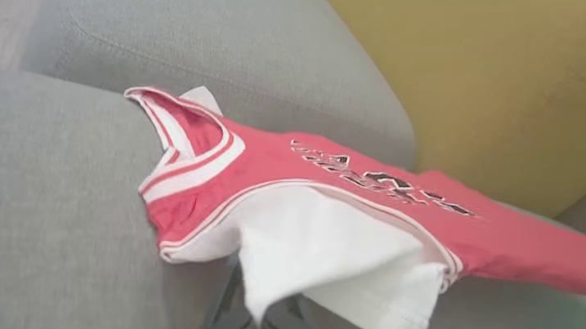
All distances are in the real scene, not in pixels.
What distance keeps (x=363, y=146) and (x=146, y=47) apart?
12.44 inches

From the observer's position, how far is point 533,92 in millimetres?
592

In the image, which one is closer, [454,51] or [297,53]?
[297,53]

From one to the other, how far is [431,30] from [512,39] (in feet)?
0.553

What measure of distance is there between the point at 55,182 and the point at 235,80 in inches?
12.48

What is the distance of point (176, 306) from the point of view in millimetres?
176

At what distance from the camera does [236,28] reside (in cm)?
54.4

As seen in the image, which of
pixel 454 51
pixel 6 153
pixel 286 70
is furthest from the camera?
pixel 454 51

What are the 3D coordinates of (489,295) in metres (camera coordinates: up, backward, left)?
(-0.101, -0.309, -0.152)

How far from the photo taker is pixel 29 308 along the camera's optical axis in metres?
0.144

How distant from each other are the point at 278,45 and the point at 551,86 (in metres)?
0.371

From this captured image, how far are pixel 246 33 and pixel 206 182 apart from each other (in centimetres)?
36.7

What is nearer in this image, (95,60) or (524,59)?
(95,60)

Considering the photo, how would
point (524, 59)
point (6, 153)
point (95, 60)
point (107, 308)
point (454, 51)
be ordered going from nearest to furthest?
1. point (107, 308)
2. point (6, 153)
3. point (95, 60)
4. point (524, 59)
5. point (454, 51)

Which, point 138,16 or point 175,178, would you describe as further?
point 138,16

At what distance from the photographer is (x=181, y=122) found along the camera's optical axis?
29.4 centimetres

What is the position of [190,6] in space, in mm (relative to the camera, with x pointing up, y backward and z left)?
(198, -524, 130)

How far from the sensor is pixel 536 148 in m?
0.622

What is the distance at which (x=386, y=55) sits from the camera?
33.61 inches

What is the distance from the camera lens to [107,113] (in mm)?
276

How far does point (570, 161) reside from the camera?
65.6 centimetres

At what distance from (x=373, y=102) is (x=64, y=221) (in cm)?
51.3

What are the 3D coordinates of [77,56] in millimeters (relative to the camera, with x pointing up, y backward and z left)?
(114, -419, 227)
